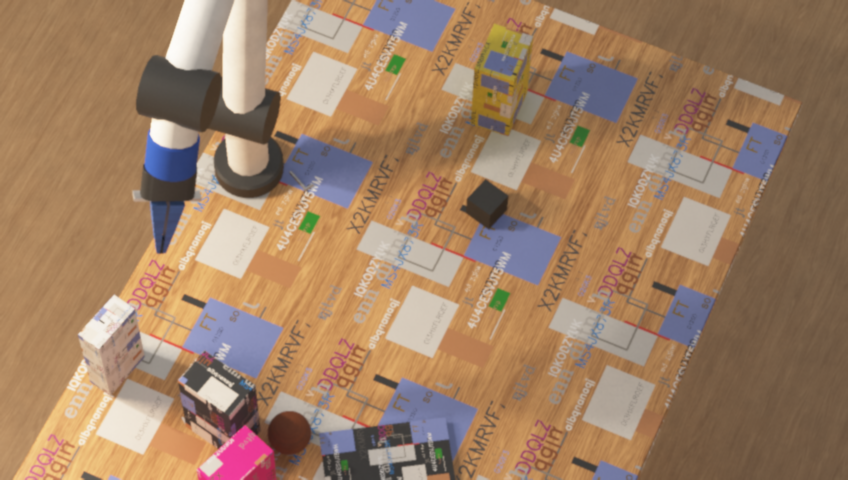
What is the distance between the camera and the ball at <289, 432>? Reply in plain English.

Looks like 348 centimetres.

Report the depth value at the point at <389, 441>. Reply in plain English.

Maybe 353 centimetres.

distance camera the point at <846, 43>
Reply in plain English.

I'd say 487 centimetres.

